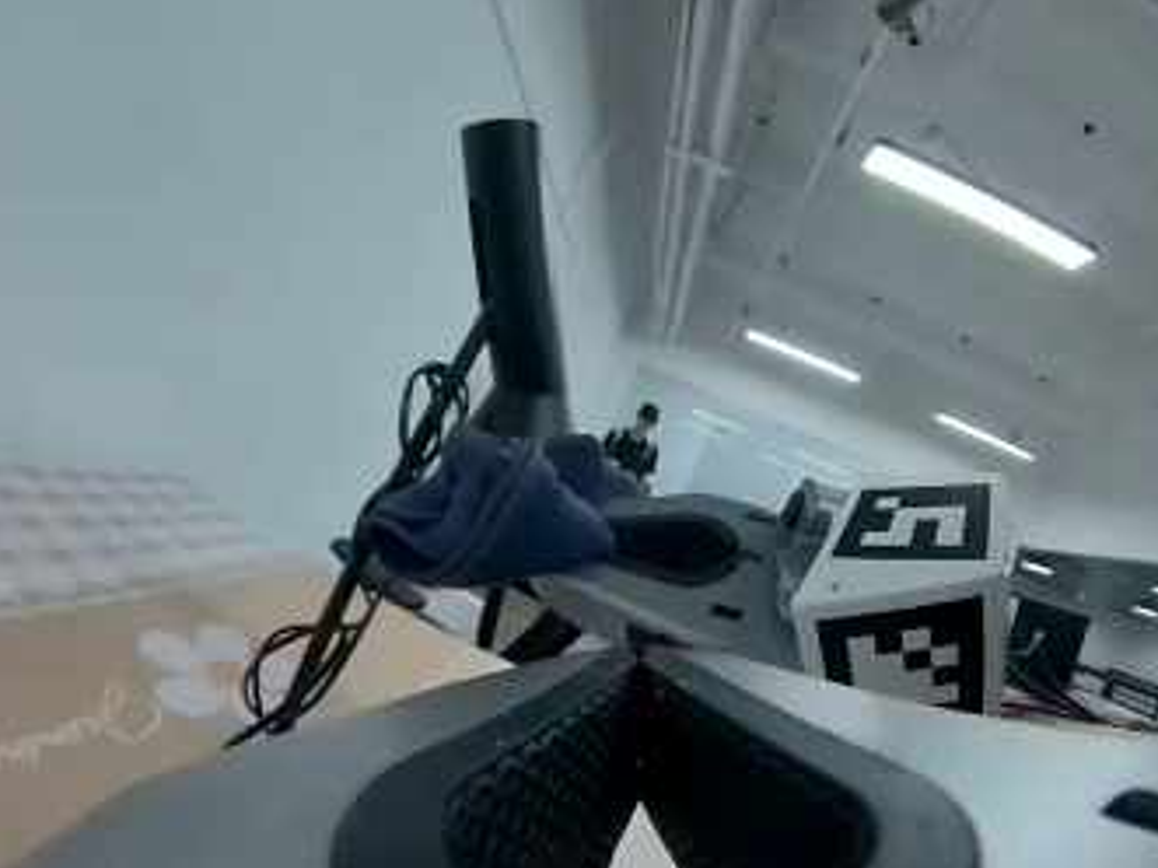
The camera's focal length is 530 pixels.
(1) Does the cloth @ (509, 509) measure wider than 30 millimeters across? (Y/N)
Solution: Y
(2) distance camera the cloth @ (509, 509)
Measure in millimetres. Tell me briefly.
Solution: 206 millimeters.
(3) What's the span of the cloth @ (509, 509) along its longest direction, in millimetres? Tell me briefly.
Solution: around 93 millimeters
